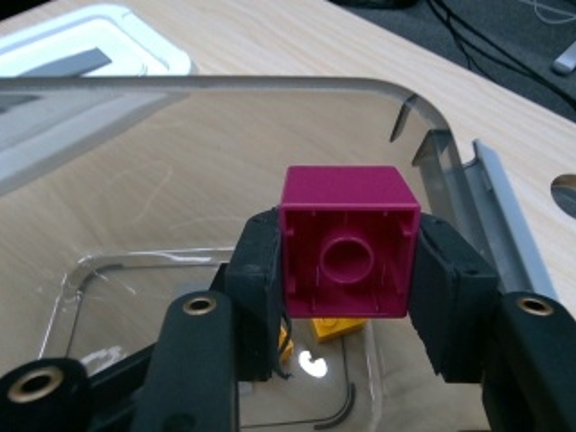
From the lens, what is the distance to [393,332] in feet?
0.800

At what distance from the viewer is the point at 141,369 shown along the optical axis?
0.223 feet

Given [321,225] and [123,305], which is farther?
[123,305]

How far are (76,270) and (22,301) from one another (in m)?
0.033

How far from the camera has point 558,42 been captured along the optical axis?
58.45 inches

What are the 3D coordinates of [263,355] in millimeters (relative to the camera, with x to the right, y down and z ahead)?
(-5, 27, 76)

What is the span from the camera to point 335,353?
0.236 m

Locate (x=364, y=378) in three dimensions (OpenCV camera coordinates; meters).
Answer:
(0.045, 0.096, 0.228)

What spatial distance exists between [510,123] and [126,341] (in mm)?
359

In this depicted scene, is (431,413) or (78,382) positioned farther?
(431,413)

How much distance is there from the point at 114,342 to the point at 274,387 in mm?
101

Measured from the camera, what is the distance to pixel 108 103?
0.185 m

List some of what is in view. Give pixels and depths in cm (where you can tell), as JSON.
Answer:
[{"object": "clear plastic container", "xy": [200, 99]}, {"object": "yellow-orange brick", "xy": [337, 328], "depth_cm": 22.7}, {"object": "magenta brick", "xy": [346, 243], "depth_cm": 9.6}]

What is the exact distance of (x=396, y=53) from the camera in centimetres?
40.4

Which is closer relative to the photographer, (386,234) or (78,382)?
(78,382)

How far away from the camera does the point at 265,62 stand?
39.1 centimetres

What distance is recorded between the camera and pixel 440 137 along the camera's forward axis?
0.530 ft

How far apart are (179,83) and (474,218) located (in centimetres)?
13.9
